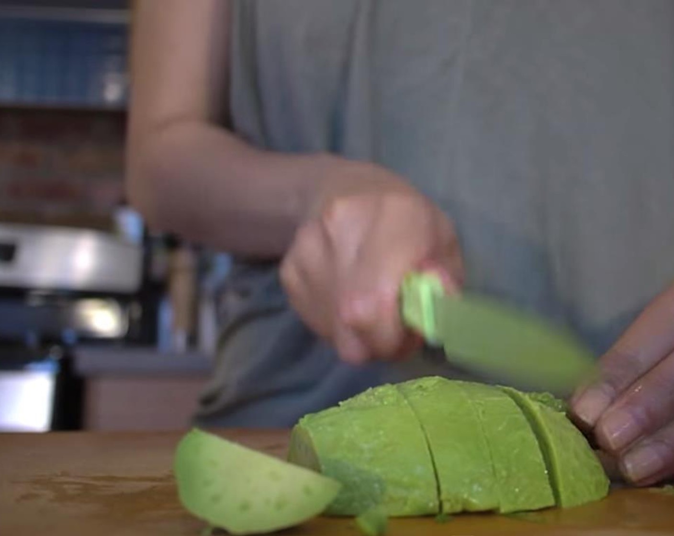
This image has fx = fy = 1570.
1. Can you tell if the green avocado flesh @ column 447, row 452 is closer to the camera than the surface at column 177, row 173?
yep
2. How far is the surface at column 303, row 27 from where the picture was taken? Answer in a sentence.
Its depth is about 32.1 in.
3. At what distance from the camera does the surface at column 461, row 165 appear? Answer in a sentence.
It's about 31.4 in away.
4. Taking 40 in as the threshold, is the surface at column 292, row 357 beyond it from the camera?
nope
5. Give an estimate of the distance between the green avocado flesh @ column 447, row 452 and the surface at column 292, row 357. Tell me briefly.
About 8.7 in.
